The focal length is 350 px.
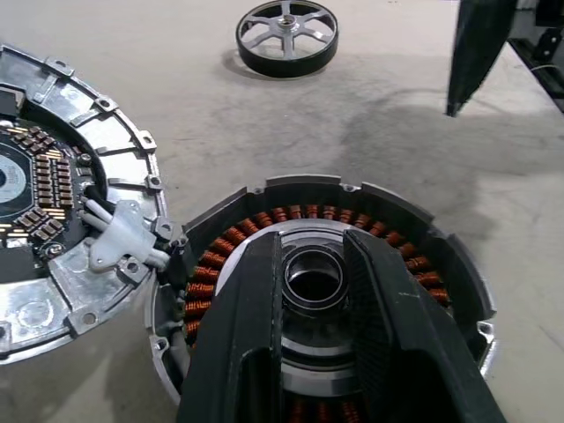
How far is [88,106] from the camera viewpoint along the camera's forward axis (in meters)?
0.112

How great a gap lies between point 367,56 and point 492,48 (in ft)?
0.582

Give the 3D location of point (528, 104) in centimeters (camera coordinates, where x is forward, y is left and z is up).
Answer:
(22.5, -16.5, 7.2)

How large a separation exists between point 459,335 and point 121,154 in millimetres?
106

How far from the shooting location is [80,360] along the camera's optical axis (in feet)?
0.351

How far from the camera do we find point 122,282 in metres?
0.091

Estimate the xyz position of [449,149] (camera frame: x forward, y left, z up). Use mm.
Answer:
(189, -94, 35)

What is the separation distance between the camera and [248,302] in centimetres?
6.9

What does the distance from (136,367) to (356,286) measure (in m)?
0.073

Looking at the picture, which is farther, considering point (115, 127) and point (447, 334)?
point (115, 127)

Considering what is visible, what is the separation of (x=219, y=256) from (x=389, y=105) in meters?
0.166

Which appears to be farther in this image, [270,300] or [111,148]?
[111,148]

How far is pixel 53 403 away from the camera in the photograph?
0.324ft

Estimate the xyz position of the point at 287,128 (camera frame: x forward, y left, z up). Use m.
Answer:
(0.204, -0.005, 0.050)

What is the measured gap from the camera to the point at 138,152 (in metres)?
0.116

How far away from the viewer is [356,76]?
0.249 meters

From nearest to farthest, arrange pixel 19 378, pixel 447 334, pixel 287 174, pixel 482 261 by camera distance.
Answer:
pixel 447 334
pixel 19 378
pixel 482 261
pixel 287 174

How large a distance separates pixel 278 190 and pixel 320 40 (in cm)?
16.7

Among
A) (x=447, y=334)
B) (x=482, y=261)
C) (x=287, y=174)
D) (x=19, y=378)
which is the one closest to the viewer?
(x=447, y=334)

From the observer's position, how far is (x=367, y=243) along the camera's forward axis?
87 millimetres

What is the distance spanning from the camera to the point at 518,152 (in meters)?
0.187

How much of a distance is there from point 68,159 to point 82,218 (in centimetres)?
2.1

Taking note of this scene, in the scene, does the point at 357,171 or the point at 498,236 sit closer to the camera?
the point at 498,236
